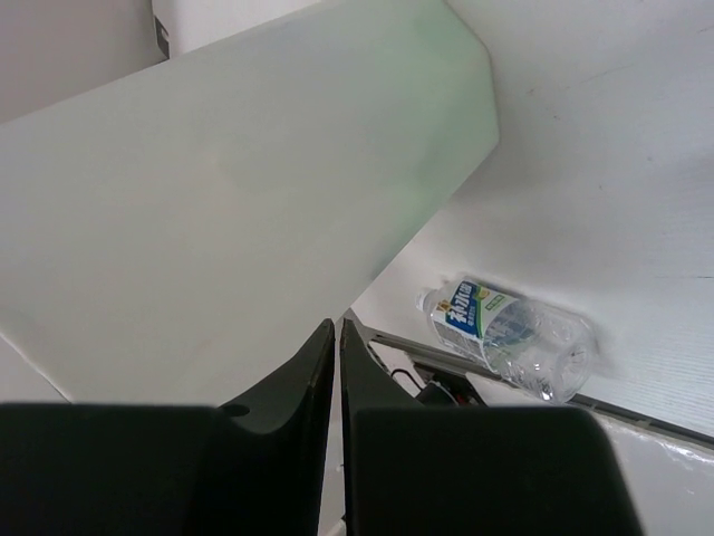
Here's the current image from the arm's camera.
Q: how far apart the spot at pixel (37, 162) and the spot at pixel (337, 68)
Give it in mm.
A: Around 136 mm, point to point.
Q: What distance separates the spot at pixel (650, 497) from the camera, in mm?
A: About 456 mm from the camera.
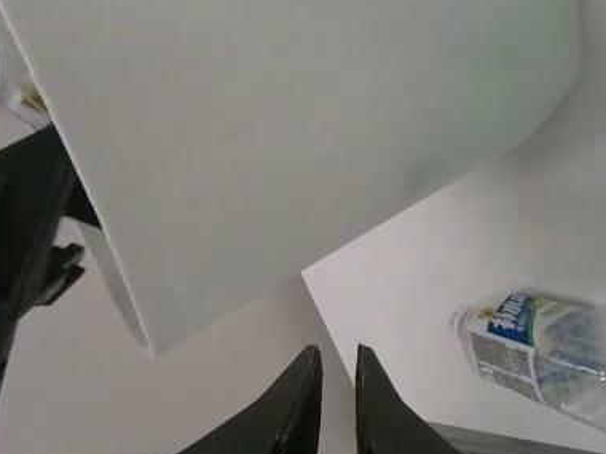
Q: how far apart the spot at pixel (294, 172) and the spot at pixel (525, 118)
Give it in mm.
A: Around 169 mm, point to point.
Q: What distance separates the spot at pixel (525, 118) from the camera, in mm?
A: About 369 mm from the camera.
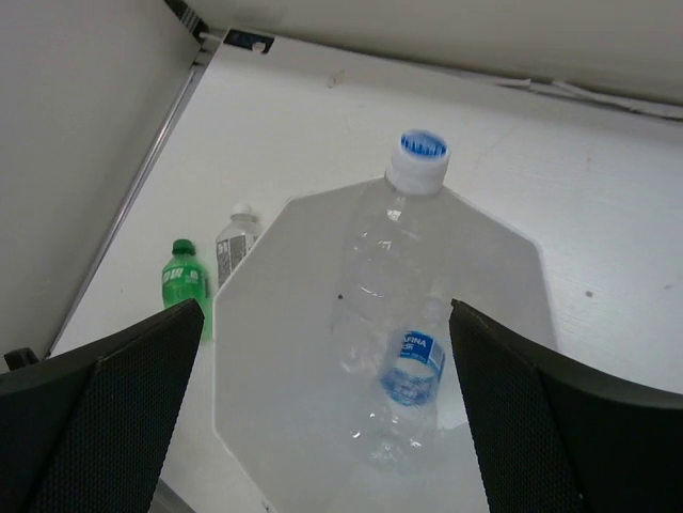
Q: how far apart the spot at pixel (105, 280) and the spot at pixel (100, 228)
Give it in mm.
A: Around 140 mm, point to point.
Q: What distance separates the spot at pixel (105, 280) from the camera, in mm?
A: About 725 mm from the camera.
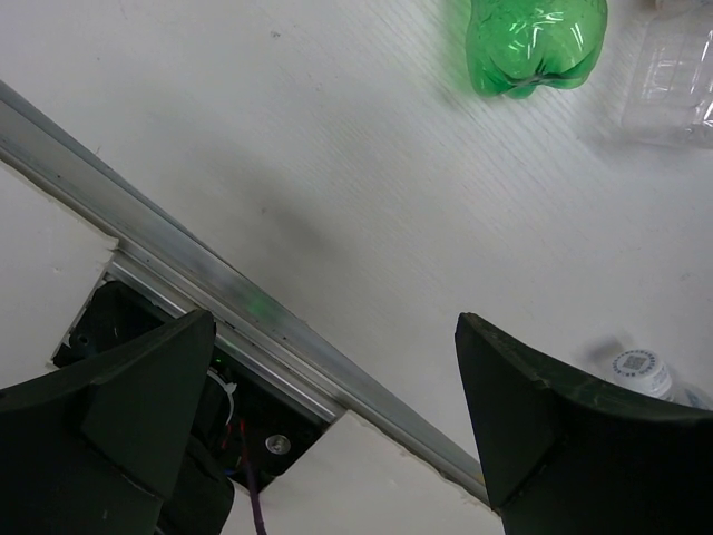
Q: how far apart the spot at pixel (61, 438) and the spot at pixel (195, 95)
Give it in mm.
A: Around 241 mm, point to point.
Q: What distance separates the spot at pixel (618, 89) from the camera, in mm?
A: About 250 mm from the camera.
